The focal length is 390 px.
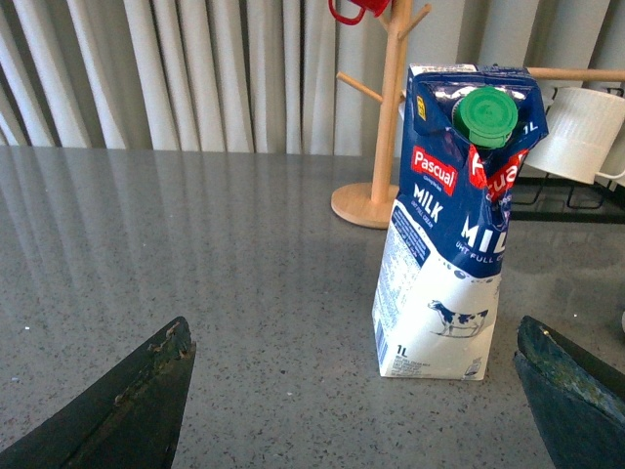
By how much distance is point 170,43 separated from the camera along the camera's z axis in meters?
0.62

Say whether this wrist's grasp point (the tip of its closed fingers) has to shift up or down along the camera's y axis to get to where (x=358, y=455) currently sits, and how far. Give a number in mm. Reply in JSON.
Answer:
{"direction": "down", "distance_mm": 104}

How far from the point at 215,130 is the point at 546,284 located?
1.892 ft

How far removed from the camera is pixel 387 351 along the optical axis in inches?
10.74

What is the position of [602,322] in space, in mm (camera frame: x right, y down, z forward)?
(255, 72, 339)

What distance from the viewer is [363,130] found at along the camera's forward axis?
0.71 meters

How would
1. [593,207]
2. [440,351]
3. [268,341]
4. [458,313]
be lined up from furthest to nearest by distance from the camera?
[593,207]
[268,341]
[440,351]
[458,313]

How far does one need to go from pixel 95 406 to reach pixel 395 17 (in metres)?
0.45

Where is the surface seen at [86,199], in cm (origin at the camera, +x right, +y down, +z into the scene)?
(-31.2, -5.6, 53.5)

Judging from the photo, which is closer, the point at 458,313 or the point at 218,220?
the point at 458,313

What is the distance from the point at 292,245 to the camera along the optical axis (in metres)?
0.44

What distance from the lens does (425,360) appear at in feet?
0.85

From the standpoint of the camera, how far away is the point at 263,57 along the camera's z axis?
2.079 ft

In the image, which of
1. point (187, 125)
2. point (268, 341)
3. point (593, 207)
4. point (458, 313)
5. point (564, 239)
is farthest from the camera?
point (187, 125)

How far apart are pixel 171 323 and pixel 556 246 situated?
485 millimetres

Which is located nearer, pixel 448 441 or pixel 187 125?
pixel 448 441

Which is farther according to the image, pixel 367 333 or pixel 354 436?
pixel 367 333

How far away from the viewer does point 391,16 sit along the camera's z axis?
1.350 feet

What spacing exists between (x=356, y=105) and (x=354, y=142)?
0.07m

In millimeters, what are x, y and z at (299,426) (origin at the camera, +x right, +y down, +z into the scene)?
(-8, 116, 242)

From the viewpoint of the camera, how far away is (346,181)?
0.62m

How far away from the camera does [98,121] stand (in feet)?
2.38

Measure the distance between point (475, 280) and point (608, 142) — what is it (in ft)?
1.24

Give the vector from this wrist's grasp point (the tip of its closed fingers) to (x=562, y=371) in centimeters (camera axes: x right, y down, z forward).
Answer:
(4.4, 0.6, -2.0)

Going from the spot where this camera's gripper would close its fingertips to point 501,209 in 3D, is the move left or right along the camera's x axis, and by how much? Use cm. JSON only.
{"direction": "right", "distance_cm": 8.2}

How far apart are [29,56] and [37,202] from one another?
1.037ft

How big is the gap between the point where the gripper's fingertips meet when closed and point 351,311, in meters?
0.25
